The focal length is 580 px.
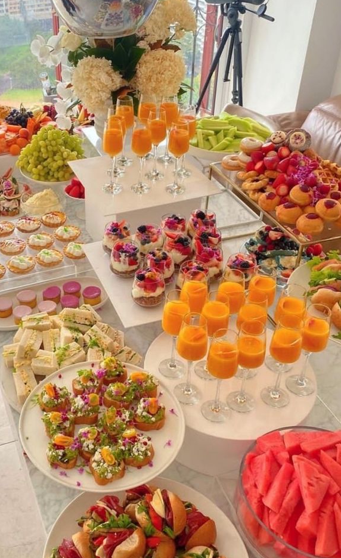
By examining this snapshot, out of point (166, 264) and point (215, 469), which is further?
point (166, 264)

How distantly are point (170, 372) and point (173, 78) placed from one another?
132cm

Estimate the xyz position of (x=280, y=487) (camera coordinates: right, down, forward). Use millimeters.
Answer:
(218, 413, 1144)

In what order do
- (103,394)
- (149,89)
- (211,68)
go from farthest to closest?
(211,68), (149,89), (103,394)

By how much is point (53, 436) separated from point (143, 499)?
0.26 metres

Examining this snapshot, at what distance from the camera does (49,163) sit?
8.08 feet

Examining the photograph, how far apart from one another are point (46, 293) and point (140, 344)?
367 millimetres

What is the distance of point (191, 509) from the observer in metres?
1.23

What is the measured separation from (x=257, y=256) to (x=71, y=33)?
1.20m

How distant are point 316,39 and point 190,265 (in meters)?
2.59

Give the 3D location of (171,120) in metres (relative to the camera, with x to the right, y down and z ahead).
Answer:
(0.01, -0.59, 2.17)

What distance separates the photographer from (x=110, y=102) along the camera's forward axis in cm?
235

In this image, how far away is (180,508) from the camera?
118 centimetres

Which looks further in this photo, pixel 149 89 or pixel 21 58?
pixel 21 58

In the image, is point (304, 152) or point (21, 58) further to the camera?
point (21, 58)

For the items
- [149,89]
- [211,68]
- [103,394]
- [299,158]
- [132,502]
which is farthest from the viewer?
[211,68]

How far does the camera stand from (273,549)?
3.76ft

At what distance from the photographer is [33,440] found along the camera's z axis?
1.33 meters

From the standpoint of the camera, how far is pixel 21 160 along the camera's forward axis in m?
2.53

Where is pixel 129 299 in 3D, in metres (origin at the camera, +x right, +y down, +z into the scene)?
(-0.12, 0.06, 1.69)

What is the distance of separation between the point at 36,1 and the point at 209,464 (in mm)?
4113

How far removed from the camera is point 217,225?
2065mm

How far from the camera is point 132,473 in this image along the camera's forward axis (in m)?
1.26
